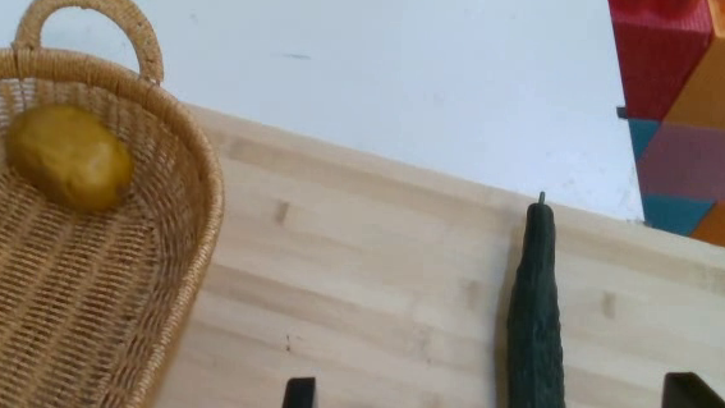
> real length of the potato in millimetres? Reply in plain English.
Roughly 91 mm at its longest.
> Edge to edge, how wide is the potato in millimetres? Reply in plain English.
It's about 64 mm across.
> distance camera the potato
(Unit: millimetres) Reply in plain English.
520 mm or so.
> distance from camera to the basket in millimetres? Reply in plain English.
Depth: 546 mm.
